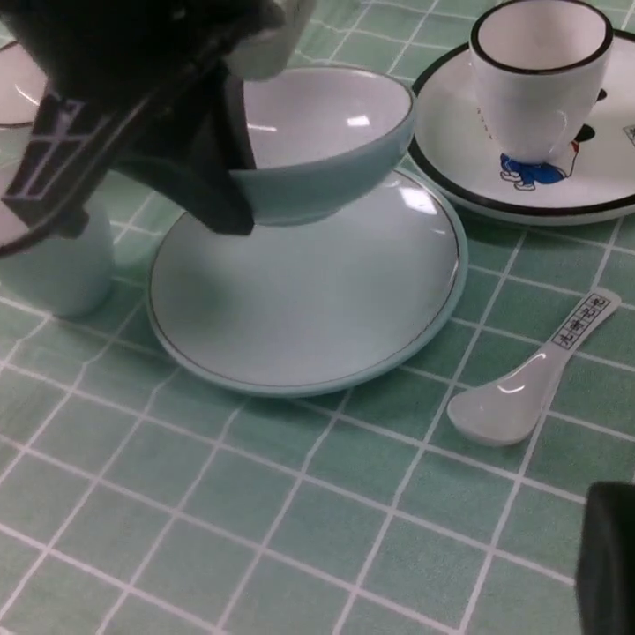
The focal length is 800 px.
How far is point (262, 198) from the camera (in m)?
0.341
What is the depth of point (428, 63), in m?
0.583
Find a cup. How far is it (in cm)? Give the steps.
Pixel: (539, 38)
Endpoints: (474, 82), (602, 82)
Size in the image = 602 - 474 = 128 px
Physical size ≈ 7.0 cm
Depth = focal length × physical size / size in the image = 800 × 7.0 / 128 = 43.8 cm
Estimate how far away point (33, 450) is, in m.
0.415
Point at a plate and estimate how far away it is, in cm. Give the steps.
Pixel: (300, 307)
Endpoints: (153, 325), (467, 259)
Size in the image = √((467 - 153)² + (325 - 259)²) = 321 px
Physical size ≈ 17.4 cm
Depth = focal length × physical size / size in the image = 800 × 17.4 / 321 = 43.4 cm
